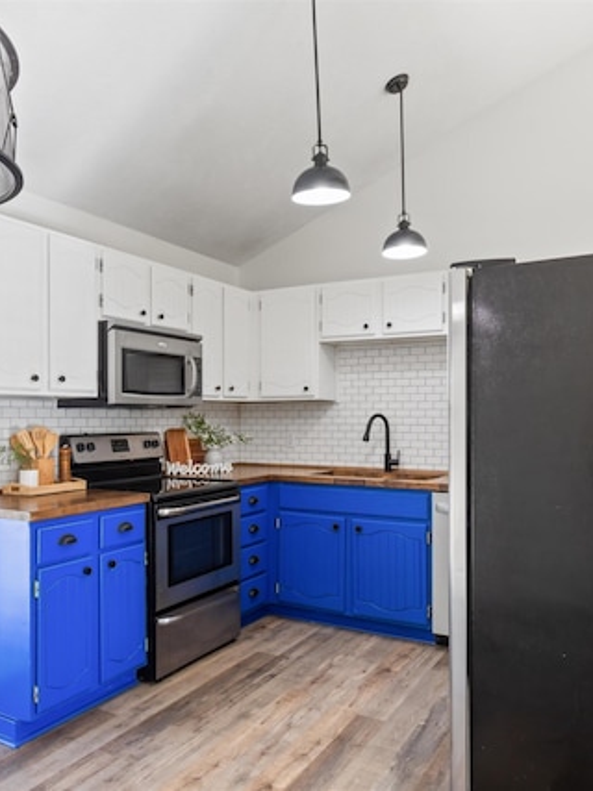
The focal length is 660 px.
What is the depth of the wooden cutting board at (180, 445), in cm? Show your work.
Opposite edges: (178, 427), (178, 464)
Actual span ≈ 24.5 cm
Apparent span = 464 − 427 = 37 px
Depth = focal length × actual span ÷ apparent span = 660 × 24.5 ÷ 37 = 437.0 cm
